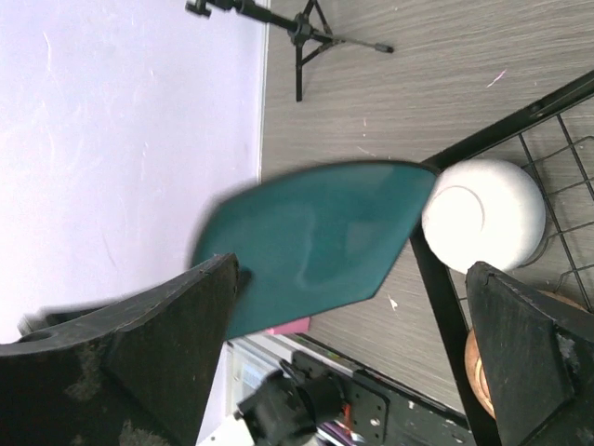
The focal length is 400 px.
Is the white bowl at pixel 484,215 to be moved right or left in the image to line up with the gripper, which stays still?

left

Compared with the white bowl at pixel 484,215, which side is the large dark teal plate at pixel 315,229 on in the image, left or right?

left

Advancing 4 cm: do the gripper fingertips pass the large dark teal plate at pixel 315,229? True or false?

false

